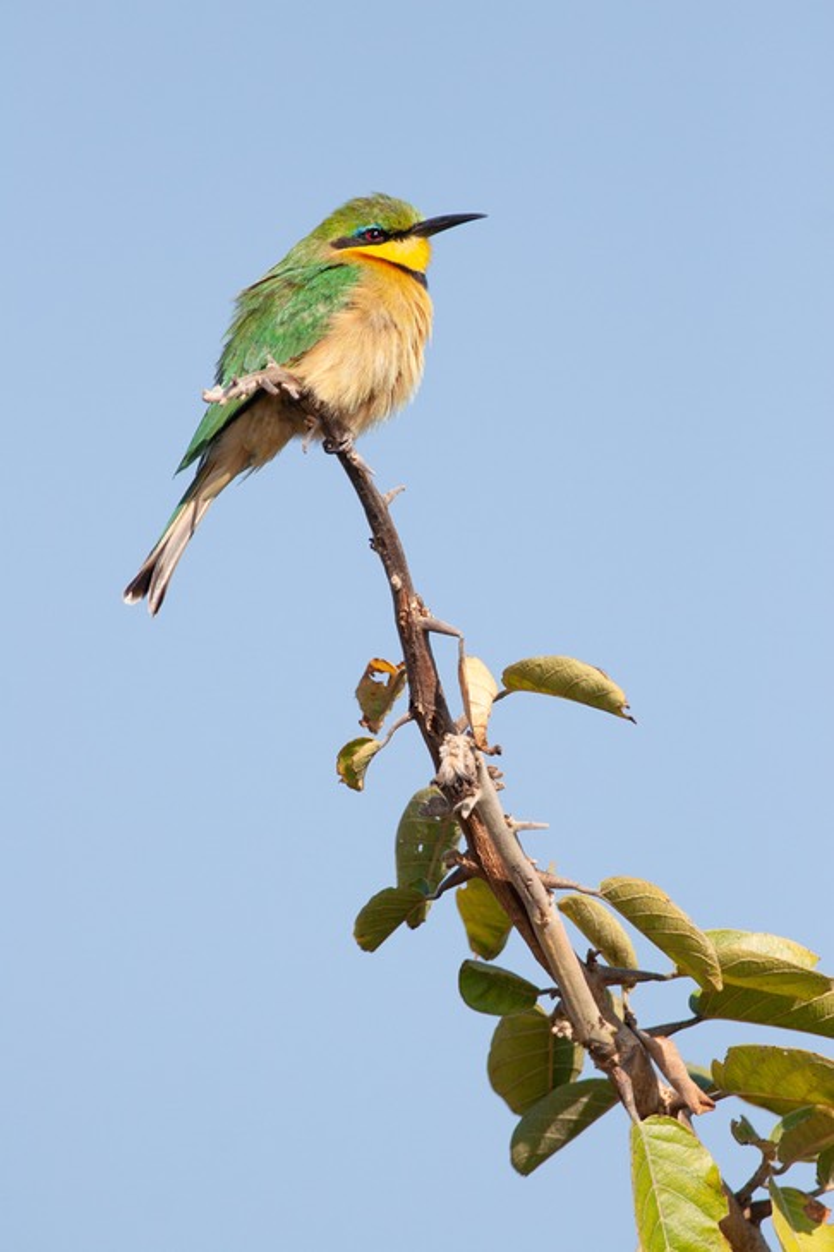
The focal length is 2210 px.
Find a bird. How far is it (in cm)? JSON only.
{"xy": [323, 349], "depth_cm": 52.5}
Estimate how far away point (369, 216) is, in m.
0.574
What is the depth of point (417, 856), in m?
0.321
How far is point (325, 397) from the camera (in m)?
0.516
